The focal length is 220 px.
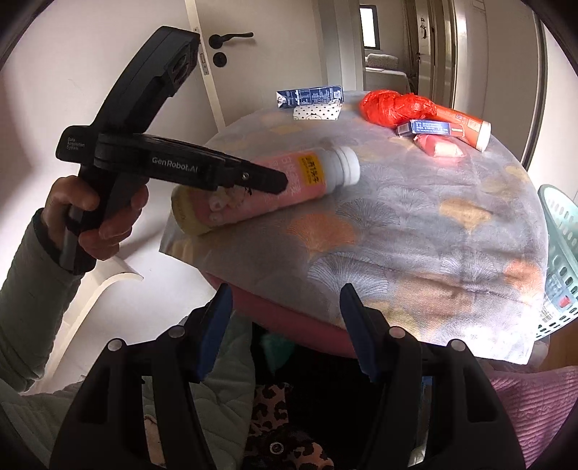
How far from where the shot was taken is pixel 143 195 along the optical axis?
0.136 meters

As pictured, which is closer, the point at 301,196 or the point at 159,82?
the point at 159,82

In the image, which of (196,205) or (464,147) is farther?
(464,147)

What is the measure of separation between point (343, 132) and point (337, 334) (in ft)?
0.946

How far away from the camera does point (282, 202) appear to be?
18.7 centimetres

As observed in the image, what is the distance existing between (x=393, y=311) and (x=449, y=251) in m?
0.073

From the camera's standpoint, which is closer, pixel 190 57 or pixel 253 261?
pixel 190 57

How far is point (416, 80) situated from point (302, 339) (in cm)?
410.3

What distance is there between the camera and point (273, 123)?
1.245 feet

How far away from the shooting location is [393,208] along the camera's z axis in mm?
186

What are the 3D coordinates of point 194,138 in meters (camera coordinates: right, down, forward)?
(-0.291, -0.300, 0.610)

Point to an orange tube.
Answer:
(466, 123)

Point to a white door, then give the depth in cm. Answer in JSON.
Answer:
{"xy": [253, 54], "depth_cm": 56.6}

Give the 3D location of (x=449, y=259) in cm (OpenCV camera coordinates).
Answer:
(12.6, 1.9, 14.1)

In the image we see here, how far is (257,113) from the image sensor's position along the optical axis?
1.494 feet

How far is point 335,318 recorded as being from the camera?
0.142 meters

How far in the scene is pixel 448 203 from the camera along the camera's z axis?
0.587 feet

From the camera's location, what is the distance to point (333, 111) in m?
0.346
